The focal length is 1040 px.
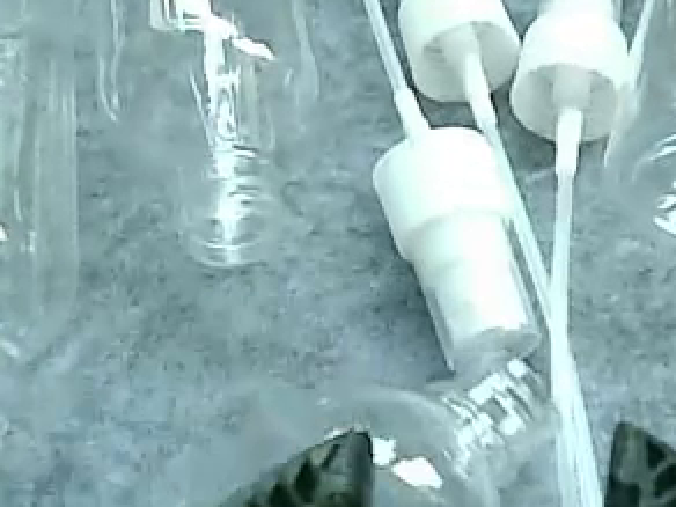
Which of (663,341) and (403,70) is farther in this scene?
(403,70)

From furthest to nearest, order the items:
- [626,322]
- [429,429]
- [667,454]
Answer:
1. [626,322]
2. [429,429]
3. [667,454]

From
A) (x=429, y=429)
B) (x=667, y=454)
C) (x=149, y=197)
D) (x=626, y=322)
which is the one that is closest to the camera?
(x=667, y=454)

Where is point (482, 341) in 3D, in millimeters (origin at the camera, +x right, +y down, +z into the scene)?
(25, 15, 177)

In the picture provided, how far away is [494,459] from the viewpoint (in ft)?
0.56

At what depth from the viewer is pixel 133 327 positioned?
0.20m

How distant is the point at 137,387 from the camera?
0.628 ft

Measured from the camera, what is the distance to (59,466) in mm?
185

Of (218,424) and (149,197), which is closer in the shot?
(218,424)

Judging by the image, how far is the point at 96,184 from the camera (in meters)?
0.21

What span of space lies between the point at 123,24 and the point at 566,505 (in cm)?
11.9

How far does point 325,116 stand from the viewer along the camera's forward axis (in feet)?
0.72

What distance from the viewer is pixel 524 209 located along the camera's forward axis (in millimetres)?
196

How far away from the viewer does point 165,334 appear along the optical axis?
0.20 m

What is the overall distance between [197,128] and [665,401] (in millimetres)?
96

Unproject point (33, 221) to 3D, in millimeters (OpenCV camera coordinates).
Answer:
(-52, -6, 186)

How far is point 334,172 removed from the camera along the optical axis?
21.3cm

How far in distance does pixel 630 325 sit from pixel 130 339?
0.09 metres

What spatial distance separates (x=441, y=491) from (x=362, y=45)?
107 mm

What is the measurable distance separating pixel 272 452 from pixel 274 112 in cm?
6.0

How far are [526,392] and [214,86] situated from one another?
77mm

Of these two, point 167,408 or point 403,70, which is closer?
point 167,408

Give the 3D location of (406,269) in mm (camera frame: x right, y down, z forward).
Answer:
(13, 3, 199)
